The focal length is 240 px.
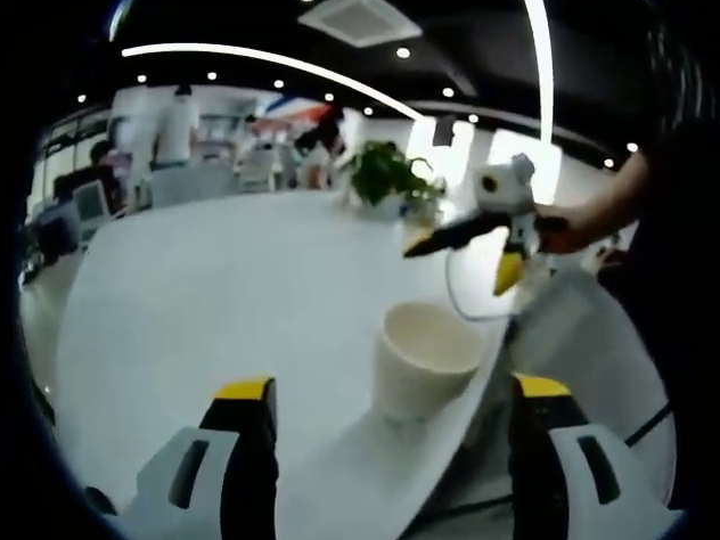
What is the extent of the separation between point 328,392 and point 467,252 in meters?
0.66

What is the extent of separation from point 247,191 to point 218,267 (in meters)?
2.66

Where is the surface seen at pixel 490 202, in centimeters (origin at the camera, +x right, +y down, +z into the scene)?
(16.7, -9.0, 27.5)

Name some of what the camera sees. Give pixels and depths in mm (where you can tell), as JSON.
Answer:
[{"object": "potted green plant", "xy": [384, 179], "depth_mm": 829}, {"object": "white paper cup", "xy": [424, 359]}, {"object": "white table", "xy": [223, 293], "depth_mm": 337}]

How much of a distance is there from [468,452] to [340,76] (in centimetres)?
473.7

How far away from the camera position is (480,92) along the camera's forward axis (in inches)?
121.61

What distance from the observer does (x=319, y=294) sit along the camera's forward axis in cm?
37.8

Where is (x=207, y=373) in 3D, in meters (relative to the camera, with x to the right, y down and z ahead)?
(-0.164, 0.105, 0.203)

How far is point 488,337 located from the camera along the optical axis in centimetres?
32.6

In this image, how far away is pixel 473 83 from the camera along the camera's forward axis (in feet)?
9.37

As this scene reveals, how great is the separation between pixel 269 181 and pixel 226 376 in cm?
301.8

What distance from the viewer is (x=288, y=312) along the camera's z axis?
1.064 feet

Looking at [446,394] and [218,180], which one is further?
[218,180]

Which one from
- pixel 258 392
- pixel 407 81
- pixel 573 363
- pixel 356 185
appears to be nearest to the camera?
pixel 258 392

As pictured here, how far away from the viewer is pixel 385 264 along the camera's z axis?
0.53 meters

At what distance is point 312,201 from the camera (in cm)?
108.0

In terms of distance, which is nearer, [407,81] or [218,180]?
[218,180]

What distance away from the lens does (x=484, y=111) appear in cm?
371.3
